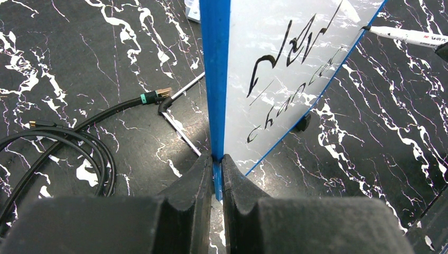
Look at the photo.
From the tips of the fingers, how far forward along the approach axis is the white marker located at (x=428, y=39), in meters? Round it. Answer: 0.09 m along the approach axis.
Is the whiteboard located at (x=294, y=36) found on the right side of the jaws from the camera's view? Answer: Yes
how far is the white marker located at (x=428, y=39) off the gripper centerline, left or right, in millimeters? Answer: From here, 174 mm right.
